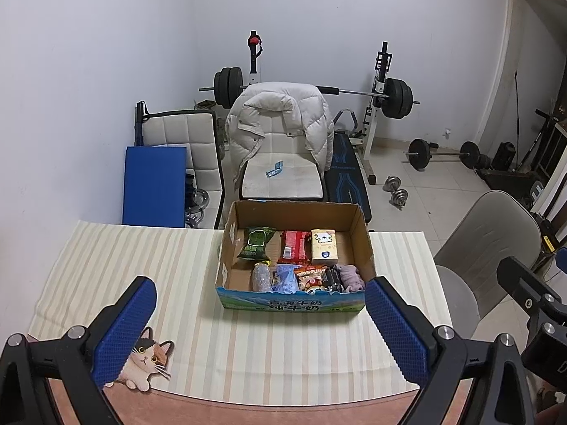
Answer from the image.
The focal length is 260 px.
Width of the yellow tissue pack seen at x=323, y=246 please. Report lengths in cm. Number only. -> 6.6
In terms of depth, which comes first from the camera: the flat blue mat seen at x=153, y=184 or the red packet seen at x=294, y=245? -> red packet
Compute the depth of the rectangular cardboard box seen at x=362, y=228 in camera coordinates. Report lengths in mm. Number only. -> 589
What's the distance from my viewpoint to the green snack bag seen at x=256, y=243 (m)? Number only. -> 0.629
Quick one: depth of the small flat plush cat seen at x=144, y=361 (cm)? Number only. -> 46.3
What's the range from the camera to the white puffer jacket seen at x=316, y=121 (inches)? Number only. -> 52.5
